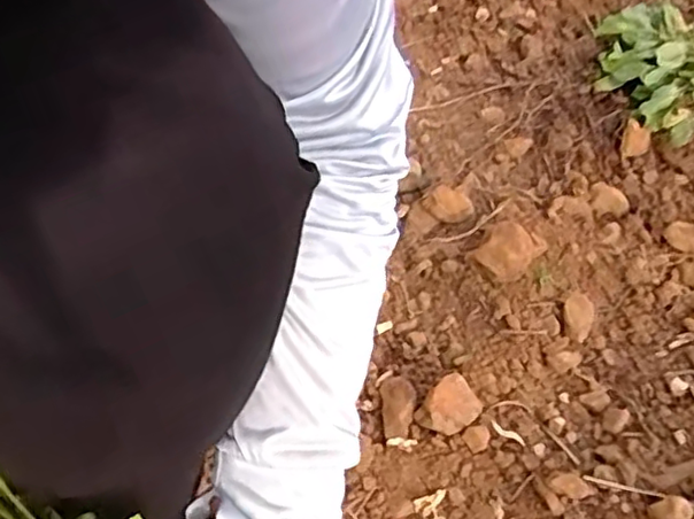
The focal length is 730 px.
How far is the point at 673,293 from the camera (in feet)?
2.433

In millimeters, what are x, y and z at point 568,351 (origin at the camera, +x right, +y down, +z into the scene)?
(213, 89, 703)

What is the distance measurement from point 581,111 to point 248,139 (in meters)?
0.733

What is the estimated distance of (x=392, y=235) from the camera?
1.218 ft

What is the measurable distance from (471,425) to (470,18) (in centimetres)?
61.7

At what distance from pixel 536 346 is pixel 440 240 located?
16.9 centimetres

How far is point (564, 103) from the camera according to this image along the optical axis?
892 millimetres

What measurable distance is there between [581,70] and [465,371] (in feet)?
1.437

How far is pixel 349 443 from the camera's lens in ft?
1.131

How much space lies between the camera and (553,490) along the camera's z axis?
0.597m

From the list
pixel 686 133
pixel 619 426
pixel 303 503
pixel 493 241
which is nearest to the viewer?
pixel 303 503

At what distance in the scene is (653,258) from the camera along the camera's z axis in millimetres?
760

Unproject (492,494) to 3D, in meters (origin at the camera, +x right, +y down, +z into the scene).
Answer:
(0.125, 0.201, 0.625)

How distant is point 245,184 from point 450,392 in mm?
470

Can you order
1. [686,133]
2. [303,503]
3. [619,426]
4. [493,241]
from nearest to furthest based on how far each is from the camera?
[303,503] → [619,426] → [493,241] → [686,133]

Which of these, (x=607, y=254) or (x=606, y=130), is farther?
(x=606, y=130)

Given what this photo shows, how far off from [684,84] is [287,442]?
690 millimetres

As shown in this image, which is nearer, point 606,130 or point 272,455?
point 272,455

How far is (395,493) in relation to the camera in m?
0.632

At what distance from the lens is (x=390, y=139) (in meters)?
0.356

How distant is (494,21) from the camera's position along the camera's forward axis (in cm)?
100.3

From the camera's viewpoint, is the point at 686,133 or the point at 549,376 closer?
the point at 549,376

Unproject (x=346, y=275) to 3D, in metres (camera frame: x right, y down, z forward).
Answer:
(0.000, 0.007, 0.350)
